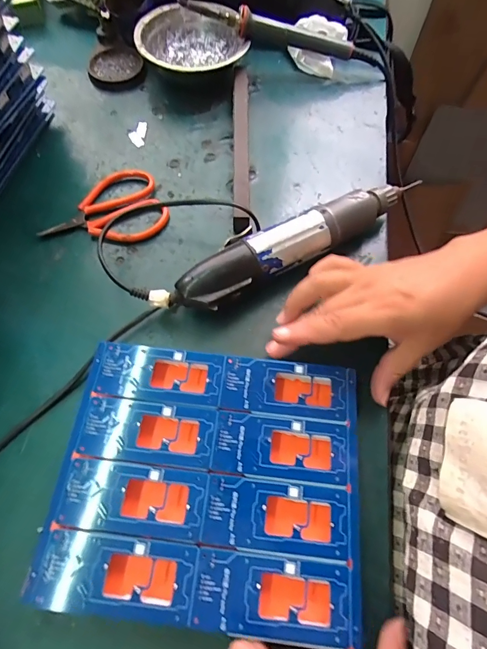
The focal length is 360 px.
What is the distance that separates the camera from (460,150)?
718 millimetres

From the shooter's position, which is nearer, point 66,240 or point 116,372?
point 116,372

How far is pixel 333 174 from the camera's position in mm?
375

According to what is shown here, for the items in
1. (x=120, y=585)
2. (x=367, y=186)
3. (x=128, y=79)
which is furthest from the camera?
(x=128, y=79)

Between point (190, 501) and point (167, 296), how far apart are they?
14.7cm

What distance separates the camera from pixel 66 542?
0.722ft

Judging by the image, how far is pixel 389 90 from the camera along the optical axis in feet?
1.42

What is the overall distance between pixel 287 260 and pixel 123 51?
13.94 inches

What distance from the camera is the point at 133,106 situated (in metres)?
0.41

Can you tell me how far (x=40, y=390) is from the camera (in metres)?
0.28

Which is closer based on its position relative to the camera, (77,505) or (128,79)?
(77,505)

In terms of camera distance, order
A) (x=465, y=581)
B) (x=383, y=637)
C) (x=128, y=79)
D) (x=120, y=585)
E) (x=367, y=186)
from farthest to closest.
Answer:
(x=128, y=79) → (x=367, y=186) → (x=120, y=585) → (x=383, y=637) → (x=465, y=581)

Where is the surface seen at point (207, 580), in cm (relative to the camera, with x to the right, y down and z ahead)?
(-2.1, 14.9, 21.3)

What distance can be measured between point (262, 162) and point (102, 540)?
1.158 ft

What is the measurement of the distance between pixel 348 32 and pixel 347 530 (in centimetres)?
51.6

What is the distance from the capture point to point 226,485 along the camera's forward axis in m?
0.23

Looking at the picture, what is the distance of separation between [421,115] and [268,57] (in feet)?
1.26

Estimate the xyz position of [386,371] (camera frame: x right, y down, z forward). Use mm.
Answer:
(102, 34, 260)

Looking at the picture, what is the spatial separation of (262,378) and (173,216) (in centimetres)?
18.1

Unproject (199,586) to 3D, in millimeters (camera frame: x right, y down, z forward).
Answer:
(-25, 152, 212)

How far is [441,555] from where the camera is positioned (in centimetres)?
16.6

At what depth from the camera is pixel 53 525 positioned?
0.22 m
